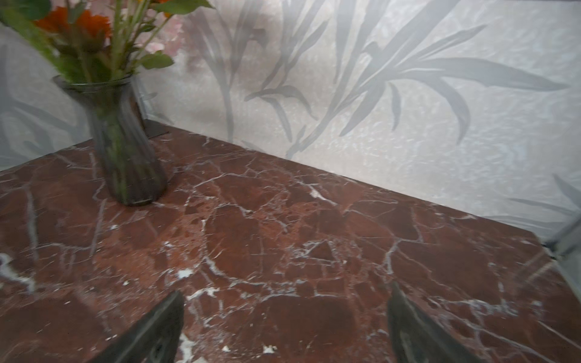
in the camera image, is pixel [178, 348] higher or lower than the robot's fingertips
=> lower
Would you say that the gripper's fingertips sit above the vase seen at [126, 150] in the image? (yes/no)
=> no
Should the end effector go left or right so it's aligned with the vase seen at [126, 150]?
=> left
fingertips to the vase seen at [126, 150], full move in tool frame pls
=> left by 0.284m; down by 0.026m; forward by 0.285m
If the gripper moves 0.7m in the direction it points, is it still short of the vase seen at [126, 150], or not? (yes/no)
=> no
